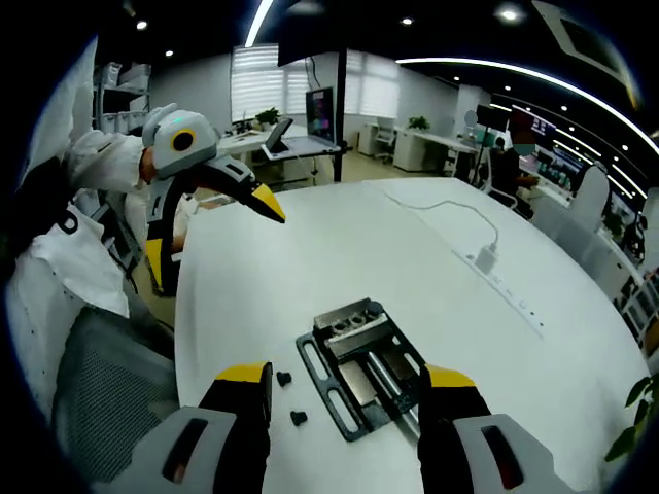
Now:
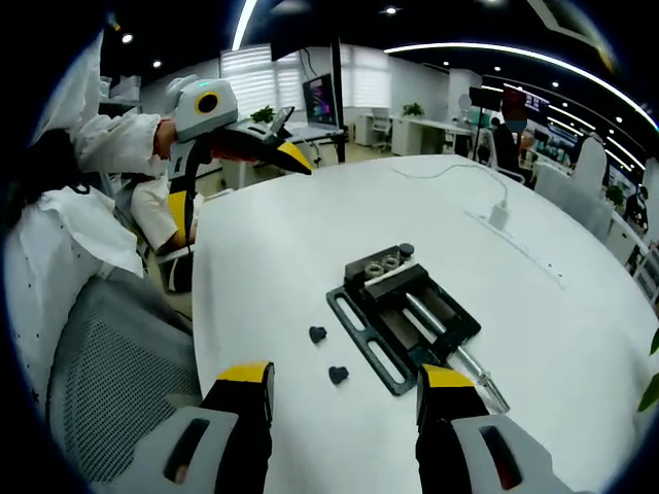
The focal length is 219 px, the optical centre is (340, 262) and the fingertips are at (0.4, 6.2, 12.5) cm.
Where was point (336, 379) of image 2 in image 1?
[296, 421]
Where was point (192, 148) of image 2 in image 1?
[170, 185]
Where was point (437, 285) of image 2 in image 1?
[405, 338]
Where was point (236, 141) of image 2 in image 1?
[215, 178]
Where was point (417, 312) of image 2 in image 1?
[377, 371]
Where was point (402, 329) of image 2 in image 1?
[360, 386]
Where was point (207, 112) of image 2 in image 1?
[183, 150]
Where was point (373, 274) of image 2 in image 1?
[337, 332]
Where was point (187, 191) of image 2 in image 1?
[163, 239]
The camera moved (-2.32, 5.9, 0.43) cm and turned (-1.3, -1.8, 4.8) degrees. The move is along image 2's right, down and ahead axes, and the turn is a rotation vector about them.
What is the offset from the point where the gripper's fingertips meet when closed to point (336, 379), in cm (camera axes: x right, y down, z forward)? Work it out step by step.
Same point in image 1: (296, 421)
Lens distortion: too large to triangulate
Estimated depth ≈ 18.4 cm
Right of the camera ≈ -0.4 cm
Down from the camera ≈ 10.9 cm
Offset = (right, down, depth) − fingertips = (-0.4, 10.9, 18.4) − (0.4, 6.2, 12.5) = (-0.8, 4.7, 5.9) cm
If I closed now, would that point be between the fingertips? no
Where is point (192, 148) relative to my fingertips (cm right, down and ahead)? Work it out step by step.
Same point in image 1: (170, 185)
Lens distortion: too large to triangulate
Estimated depth ≈ 17.0 cm
Right of the camera ≈ -15.9 cm
Down from the camera ≈ -12.2 cm
Offset = (right, down, depth) − fingertips = (-15.9, -12.2, 17.0) − (0.4, 6.2, 12.5) = (-16.3, -18.4, 4.5) cm
If I closed now, would that point be between the fingertips? no
